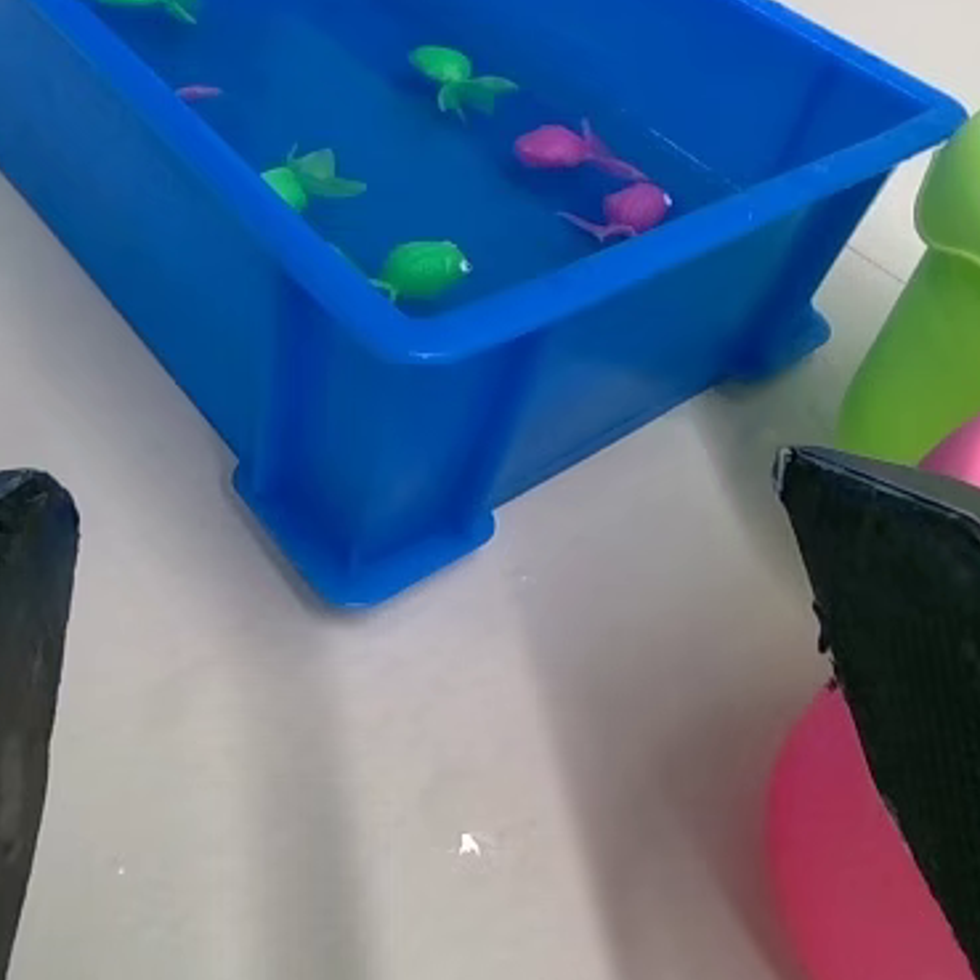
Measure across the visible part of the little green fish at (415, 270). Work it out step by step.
Physical size ≈ 2.5 cm
Opposite edges: (380, 273), (470, 266)
Apparent size = √((470 − 380)² + (273 − 266)²) = 90 px
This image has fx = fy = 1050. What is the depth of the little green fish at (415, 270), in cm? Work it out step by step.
Distance from the camera = focal length × physical size ÷ apparent size = 1050 × 2.5 ÷ 90 = 29.2 cm
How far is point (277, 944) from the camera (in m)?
0.184
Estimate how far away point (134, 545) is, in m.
0.236
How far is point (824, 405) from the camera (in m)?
0.301
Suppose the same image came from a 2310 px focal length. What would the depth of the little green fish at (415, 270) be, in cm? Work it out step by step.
Distance from the camera = focal length × physical size ÷ apparent size = 2310 × 2.5 ÷ 90 = 64.2 cm
